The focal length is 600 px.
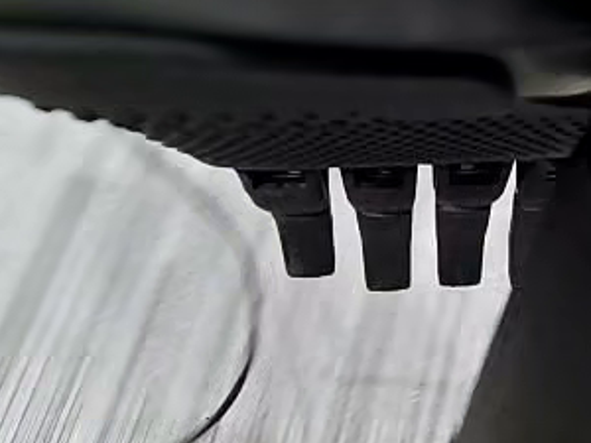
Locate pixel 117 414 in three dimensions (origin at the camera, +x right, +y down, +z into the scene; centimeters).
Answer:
(-15.0, 16.9, 57.1)

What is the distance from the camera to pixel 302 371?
1.799 feet

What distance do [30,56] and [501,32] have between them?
5.1 cm

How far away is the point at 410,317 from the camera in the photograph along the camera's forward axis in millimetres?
538

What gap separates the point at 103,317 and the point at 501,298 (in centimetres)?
36.1

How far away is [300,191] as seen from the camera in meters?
0.122

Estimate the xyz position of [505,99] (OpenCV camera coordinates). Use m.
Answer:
(0.024, -0.014, 0.066)

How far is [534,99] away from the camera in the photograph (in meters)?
0.066

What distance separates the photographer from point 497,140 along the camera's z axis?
0.077 metres

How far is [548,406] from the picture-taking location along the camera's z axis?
7.4 cm

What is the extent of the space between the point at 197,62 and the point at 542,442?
0.064 meters

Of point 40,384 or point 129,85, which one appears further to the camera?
point 40,384

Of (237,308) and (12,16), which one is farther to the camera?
(237,308)

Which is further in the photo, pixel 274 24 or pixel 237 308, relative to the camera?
pixel 237 308

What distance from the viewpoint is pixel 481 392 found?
0.315ft

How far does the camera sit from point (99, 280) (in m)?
0.598

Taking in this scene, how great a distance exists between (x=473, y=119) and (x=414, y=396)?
49.4cm

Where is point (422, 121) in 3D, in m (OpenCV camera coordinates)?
(0.016, -0.013, 0.073)

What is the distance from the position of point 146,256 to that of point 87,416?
0.146 m

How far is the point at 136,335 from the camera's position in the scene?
0.582m
